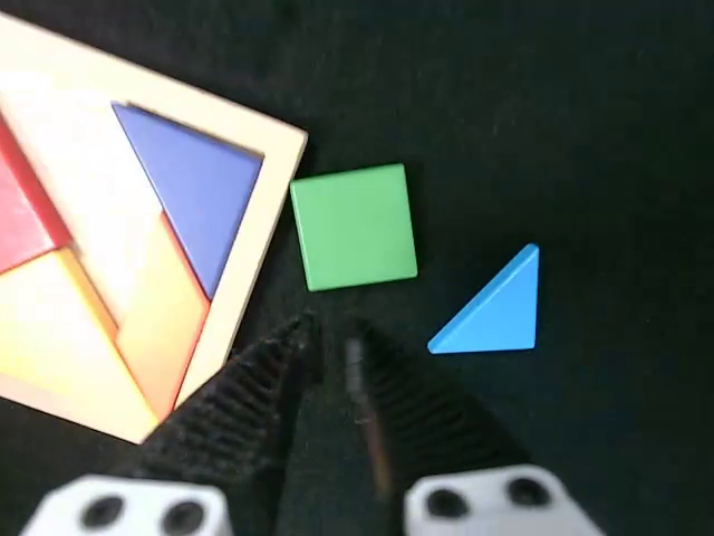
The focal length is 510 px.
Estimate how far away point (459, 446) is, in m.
0.087
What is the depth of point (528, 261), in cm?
16.0
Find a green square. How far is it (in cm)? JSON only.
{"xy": [355, 227], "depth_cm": 15.5}
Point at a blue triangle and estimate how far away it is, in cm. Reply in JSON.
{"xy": [491, 307], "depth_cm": 16.2}
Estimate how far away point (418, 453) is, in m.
0.086
